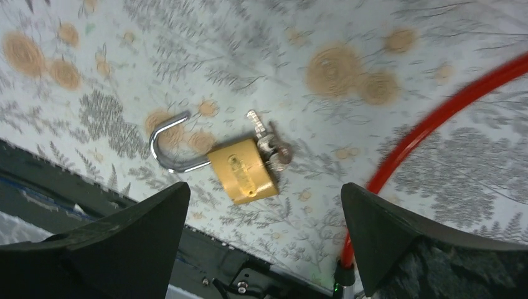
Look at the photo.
Tell me whether the brass padlock is left or right of the end effector. Use a full sentence.
Aligning the TCP with the brass padlock requires a shift to the left.

Along the approach axis only, how far from the fingertips to the brass padlock? Roughly is fine. Use a full sentence.
Counting only the direction the gripper points, the brass padlock is ahead of the jaw tips by 71 mm.

